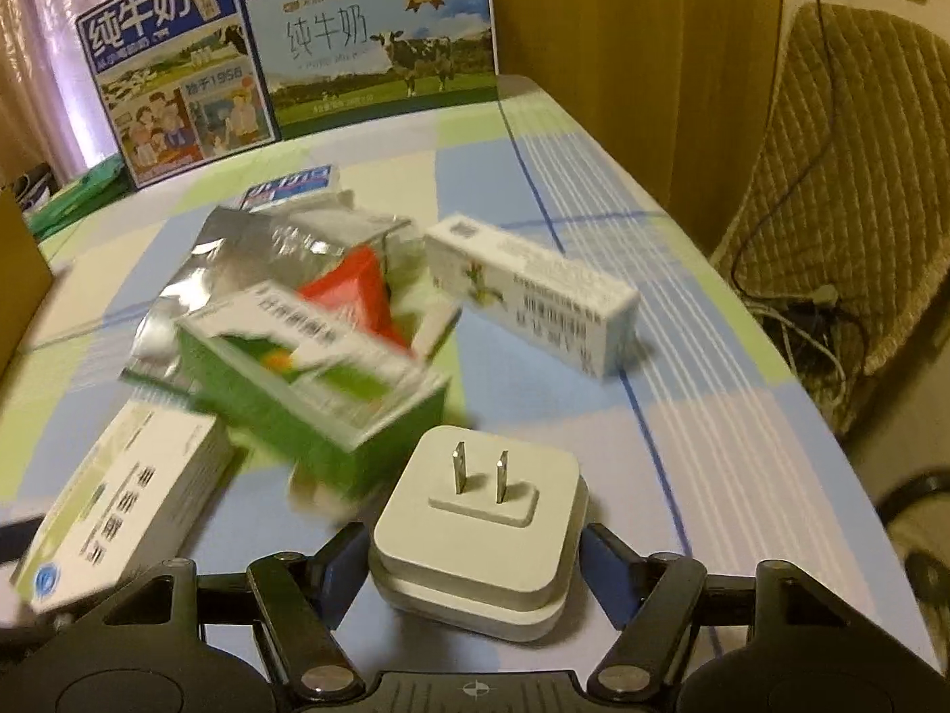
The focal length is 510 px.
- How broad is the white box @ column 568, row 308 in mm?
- 45 mm
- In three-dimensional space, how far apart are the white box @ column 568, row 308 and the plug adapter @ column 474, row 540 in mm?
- 129 mm
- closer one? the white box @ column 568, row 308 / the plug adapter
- the plug adapter
